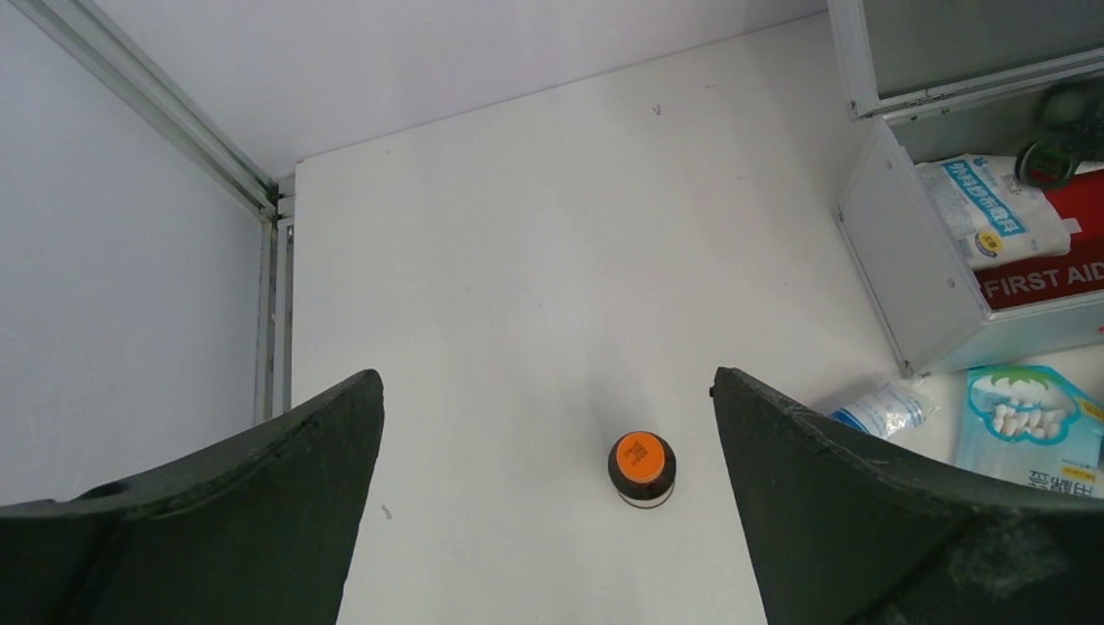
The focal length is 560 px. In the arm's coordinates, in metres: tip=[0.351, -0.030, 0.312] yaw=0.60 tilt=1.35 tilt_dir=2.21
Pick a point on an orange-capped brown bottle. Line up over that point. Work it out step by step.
Orange-capped brown bottle: pixel (642, 465)
Going straight down, the gripper lands at: (626, 519)
Error right in the picture: about 0.017 m
Error up in the picture: about 0.018 m
Picture right, in the arm's axes = (cos(yaw), sin(yaw)) = (cos(0.60), sin(0.60)) = (0.825, 0.565)
Picture up, in the arm's axes = (-sin(yaw), cos(yaw)) = (-0.565, 0.825)
Move = error right * picture right + error up * picture up = 0.017 * (0.825, 0.565) + 0.018 * (-0.565, 0.825) = (0.004, 0.024) m
Target = tip + move = (0.351, -0.030) + (0.004, 0.024) = (0.355, -0.006) m
Distance to move = sqrt(0.004^2 + 0.024^2) = 0.024 m
Already lined up (within 0.02 m)? 0.024 >= 0.02, so no
